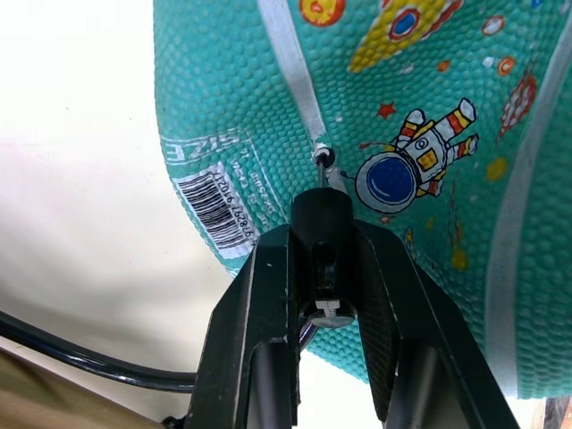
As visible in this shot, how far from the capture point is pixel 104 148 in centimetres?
14.3

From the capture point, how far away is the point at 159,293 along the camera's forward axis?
0.17 meters

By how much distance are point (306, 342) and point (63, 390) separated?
128 mm

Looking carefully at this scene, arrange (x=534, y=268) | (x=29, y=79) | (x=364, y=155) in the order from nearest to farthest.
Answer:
1. (x=534, y=268)
2. (x=364, y=155)
3. (x=29, y=79)

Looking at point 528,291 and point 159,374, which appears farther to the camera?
point 159,374

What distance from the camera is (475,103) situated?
87mm

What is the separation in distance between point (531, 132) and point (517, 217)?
0.02 metres

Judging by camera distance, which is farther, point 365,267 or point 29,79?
point 29,79

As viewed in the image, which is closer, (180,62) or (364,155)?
(180,62)

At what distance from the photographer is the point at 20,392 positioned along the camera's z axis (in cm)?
15.1

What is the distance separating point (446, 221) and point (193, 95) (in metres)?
0.07

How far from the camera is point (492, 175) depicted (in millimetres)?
78

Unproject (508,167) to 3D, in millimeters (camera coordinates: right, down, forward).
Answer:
(47, -9, 73)

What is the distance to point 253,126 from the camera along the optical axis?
8.9cm

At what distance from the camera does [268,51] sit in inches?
2.93

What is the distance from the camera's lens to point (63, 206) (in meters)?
0.14

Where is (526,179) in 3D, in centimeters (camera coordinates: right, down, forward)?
(4.7, -0.6, 6.9)

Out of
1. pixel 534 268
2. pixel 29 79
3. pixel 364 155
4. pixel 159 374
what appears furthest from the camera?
pixel 159 374

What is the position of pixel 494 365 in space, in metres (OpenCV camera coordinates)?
(0.046, 0.035, 0.077)

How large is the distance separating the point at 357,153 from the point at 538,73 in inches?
1.76

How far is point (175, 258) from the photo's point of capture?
0.17 m

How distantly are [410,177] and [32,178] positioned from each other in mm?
140

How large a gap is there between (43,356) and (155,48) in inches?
5.89
